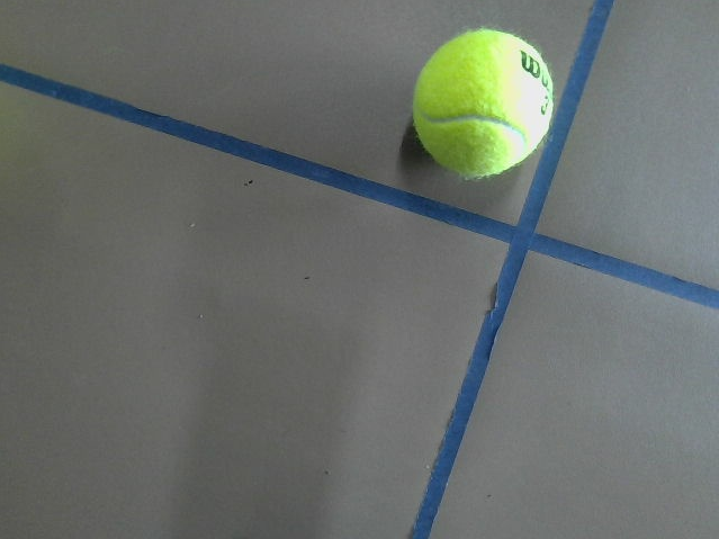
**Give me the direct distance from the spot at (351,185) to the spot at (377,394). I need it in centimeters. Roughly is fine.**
About 12 cm.

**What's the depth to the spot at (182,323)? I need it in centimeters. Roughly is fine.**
31 cm, roughly.

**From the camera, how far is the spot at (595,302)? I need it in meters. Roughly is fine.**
About 0.29 m.

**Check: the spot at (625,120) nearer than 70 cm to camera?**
Yes.

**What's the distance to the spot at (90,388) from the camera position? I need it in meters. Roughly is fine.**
Its depth is about 0.32 m.

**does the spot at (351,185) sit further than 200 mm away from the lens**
Yes.

